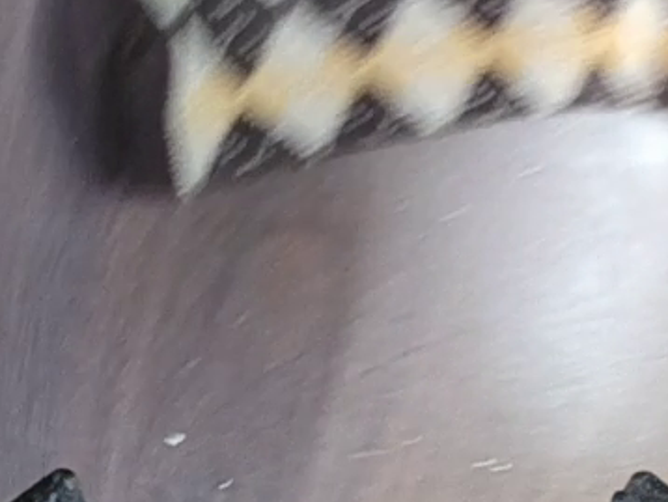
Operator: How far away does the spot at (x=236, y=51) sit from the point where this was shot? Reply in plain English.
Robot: 15 cm or so.
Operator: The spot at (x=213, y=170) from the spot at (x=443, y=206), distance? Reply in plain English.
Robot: My estimate is 6 cm.
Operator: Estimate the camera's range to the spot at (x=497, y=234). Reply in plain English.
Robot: 16 cm, roughly.
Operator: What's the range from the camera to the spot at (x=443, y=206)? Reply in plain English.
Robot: Approximately 16 cm.
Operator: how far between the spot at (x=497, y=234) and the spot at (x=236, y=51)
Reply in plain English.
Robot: About 8 cm.
